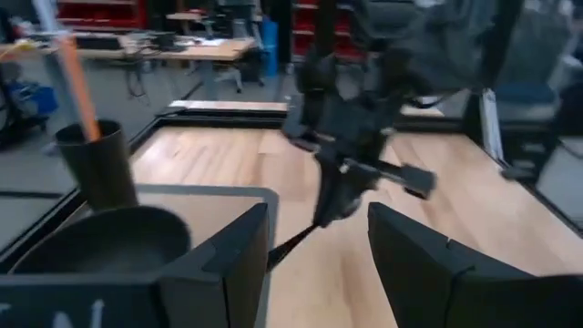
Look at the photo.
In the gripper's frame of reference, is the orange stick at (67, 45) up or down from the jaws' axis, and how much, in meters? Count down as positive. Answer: -0.068
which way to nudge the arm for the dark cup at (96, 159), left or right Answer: left
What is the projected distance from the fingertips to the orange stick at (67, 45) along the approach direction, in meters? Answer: 0.175
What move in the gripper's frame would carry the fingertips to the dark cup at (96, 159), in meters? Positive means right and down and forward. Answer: [-0.251, 0.058, 0.238]
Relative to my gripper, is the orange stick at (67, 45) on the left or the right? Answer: left
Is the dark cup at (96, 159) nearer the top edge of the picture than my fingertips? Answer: yes
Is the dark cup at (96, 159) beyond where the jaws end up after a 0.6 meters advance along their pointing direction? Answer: no
